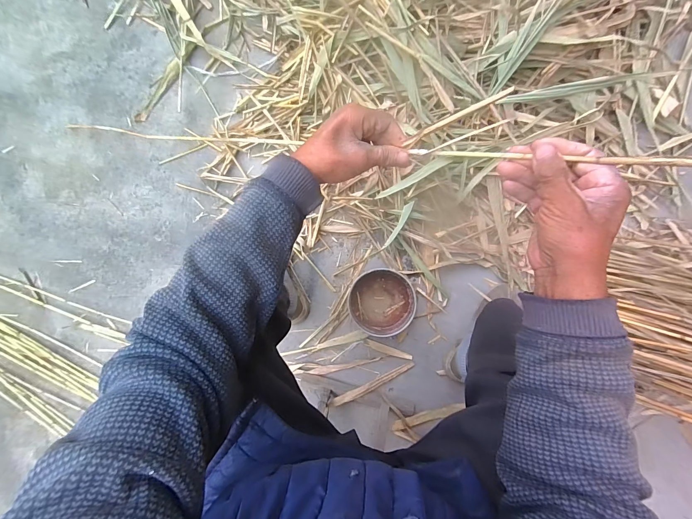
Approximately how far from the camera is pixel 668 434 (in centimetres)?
69.1

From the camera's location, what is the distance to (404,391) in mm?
816

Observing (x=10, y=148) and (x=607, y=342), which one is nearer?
(x=607, y=342)

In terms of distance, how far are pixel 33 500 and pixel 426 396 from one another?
77.9 centimetres

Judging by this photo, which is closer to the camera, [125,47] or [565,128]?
[565,128]

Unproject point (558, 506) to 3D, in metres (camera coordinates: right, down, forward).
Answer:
(0.176, 0.206, 0.260)

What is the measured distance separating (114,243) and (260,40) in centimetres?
68.1

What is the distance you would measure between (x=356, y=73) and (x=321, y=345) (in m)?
0.671

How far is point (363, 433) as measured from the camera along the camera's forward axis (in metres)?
0.816

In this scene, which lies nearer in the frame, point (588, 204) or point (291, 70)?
point (588, 204)

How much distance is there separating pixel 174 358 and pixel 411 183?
0.623 meters

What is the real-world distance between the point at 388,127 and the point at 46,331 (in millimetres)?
1137

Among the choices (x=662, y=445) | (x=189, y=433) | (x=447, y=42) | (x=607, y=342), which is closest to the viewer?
(x=189, y=433)

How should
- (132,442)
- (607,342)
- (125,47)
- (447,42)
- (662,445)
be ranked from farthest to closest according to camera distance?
(125,47), (662,445), (447,42), (607,342), (132,442)

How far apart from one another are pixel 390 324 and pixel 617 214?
1.888 feet

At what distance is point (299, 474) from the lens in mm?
247

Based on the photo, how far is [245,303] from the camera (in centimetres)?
30.2

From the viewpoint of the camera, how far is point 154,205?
861 millimetres

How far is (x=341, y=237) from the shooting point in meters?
0.829

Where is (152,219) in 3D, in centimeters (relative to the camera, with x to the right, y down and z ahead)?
(-53.7, -11.2, 86.8)

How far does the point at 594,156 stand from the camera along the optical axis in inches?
10.88

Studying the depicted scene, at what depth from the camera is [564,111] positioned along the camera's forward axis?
0.707 metres

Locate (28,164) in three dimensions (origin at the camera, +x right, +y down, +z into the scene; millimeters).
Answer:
(-905, -271, 891)
